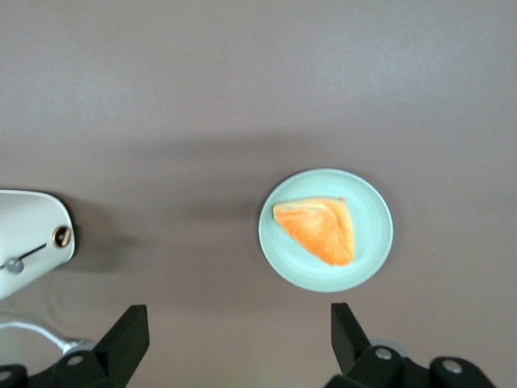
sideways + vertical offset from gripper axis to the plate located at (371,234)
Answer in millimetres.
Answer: right by 176, down by 49
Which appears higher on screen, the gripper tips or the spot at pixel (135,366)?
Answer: the gripper tips
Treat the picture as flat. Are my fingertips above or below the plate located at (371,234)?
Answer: below
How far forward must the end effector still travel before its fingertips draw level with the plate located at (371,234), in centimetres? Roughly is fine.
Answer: 32
